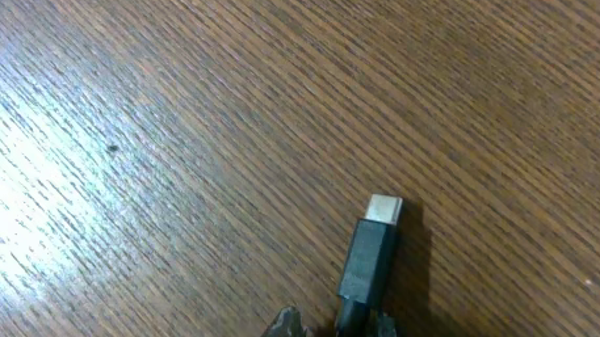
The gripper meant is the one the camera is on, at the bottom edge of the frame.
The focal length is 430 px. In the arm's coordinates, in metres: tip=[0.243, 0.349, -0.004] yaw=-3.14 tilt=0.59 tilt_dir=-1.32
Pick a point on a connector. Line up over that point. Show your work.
Connector: pixel (370, 260)
Spot straight below the gripper: (339, 329)
Error right in the picture ≈ 0.007 m
Error up in the picture ≈ 0.015 m
Picture right, in the arm's axes = (cos(yaw), sin(yaw)) = (cos(-3.14), sin(-3.14)) = (-1.000, -0.002)
Picture up, in the arm's axes = (-sin(yaw), cos(yaw)) = (0.002, -1.000)
Move = error right · picture right + error up · picture up = 0.007 · (-1.000, -0.002) + 0.015 · (0.002, -1.000) = (-0.007, -0.015) m
Goal = tip + move = (0.243, 0.349) + (-0.007, -0.015) = (0.236, 0.334) m
Distance to move = √((-0.007)² + (-0.015)²) = 0.017 m
Already lined up (within 0.02 m)? 0.017 < 0.02, so yes
